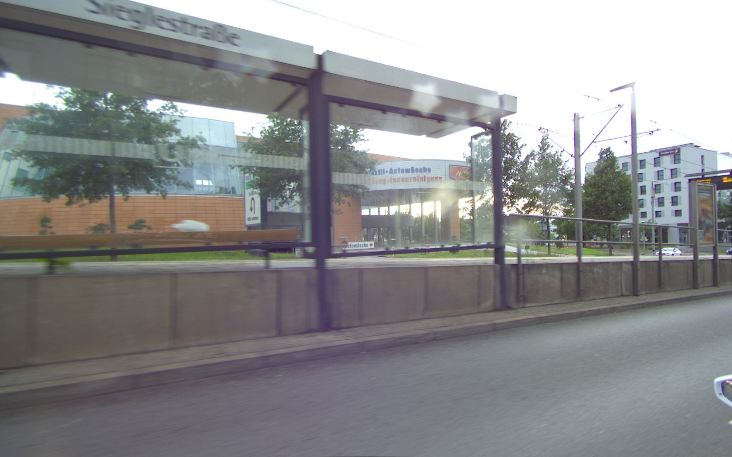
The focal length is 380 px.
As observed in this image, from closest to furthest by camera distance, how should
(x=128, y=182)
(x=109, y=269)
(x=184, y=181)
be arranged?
(x=109, y=269) → (x=128, y=182) → (x=184, y=181)

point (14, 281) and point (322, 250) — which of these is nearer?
point (14, 281)

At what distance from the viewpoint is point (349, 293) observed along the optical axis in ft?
17.4

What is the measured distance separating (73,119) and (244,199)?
1487 cm

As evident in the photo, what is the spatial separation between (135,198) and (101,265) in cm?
3055

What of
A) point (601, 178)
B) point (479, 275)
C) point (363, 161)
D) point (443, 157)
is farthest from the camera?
point (443, 157)

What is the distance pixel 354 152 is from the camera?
2753 centimetres

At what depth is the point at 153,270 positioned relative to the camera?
4340mm

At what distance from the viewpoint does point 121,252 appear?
3.90 m

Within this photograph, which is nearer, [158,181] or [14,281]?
[14,281]

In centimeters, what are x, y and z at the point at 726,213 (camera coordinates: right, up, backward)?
(7445, 361, -7808)

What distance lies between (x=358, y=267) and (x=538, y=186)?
38.6 meters

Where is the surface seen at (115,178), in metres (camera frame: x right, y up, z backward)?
(-14.32, 2.85, -21.21)

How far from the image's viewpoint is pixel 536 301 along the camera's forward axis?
7.44 meters

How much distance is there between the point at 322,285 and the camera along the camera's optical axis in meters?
5.01

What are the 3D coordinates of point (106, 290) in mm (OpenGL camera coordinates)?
(-2697, -584, -3863)

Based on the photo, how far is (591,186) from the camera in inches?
1937

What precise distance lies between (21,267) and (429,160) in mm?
63351

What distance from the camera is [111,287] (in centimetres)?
390

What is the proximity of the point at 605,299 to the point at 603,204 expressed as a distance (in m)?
46.8

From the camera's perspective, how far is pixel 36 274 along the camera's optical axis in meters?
3.59

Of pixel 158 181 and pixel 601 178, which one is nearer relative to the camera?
pixel 158 181

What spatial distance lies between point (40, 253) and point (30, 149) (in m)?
0.96
